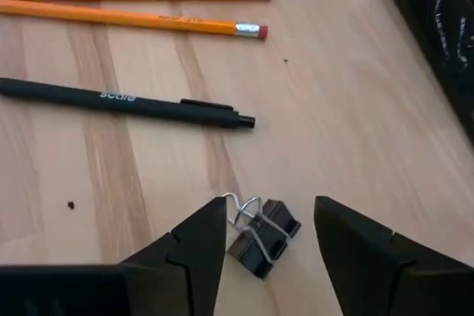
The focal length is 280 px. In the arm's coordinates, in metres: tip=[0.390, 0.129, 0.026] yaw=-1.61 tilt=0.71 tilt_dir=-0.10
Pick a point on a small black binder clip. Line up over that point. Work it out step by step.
Small black binder clip: at (261, 236)
Where the gripper would land: (263, 216)
Offset right in the picture: about -0.002 m
Offset up in the picture: about -0.009 m
Picture right, in the arm's axes = (cos(yaw), sin(yaw)) = (cos(-1.61), sin(-1.61)) = (-0.039, -0.999)
Picture up, in the arm's axes = (-sin(yaw), cos(yaw)) = (0.999, -0.039)
Move = offset right * picture right + offset up * picture up = -0.002 * (-0.039, -0.999) + (-0.009) * (0.999, -0.039) = (-0.009, 0.002) m
Target = tip + move = (0.390, 0.129) + (-0.009, 0.002) = (0.381, 0.131) m
Distance to move = sqrt((-0.009)^2 + 0.002^2) = 0.009 m
Already lined up (within 0.02 m)? 0.009 < 0.02, so yes
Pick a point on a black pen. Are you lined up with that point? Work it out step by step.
Black pen: at (114, 101)
Where the gripper would land: (263, 216)
Offset right in the picture: about -0.077 m
Offset up in the picture: about 0.060 m
Picture right, in the arm's axes = (cos(yaw), sin(yaw)) = (cos(-1.61), sin(-1.61)) = (-0.039, -0.999)
Picture up, in the arm's axes = (-sin(yaw), cos(yaw)) = (0.999, -0.039)
Move = offset right * picture right + offset up * picture up = -0.077 * (-0.039, -0.999) + 0.060 * (0.999, -0.039) = (0.063, 0.075) m
Target = tip + move = (0.390, 0.129) + (0.063, 0.075) = (0.453, 0.204) m
Distance to move = sqrt(0.063^2 + 0.075^2) = 0.098 m
Lined up (within 0.02 m)? 0.098 >= 0.02, so no
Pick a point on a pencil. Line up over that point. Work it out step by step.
Pencil: at (119, 17)
Where the gripper would land: (263, 216)
Offset right in the picture: about -0.085 m
Offset up in the picture: about 0.120 m
Picture right, in the arm's axes = (cos(yaw), sin(yaw)) = (cos(-1.61), sin(-1.61)) = (-0.039, -0.999)
Picture up, in the arm's axes = (-sin(yaw), cos(yaw)) = (0.999, -0.039)
Move = offset right * picture right + offset up * picture up = -0.085 * (-0.039, -0.999) + 0.120 * (0.999, -0.039) = (0.123, 0.080) m
Target = tip + move = (0.390, 0.129) + (0.123, 0.080) = (0.513, 0.209) m
Distance to move = sqrt(0.123^2 + 0.080^2) = 0.147 m
Already lined up (within 0.02 m)? 0.147 >= 0.02, so no
